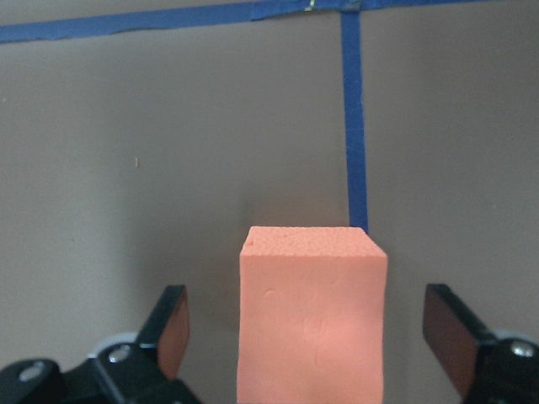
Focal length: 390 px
What's the distance from the claw tips to the orange block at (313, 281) in cm?
1.2 centimeters.
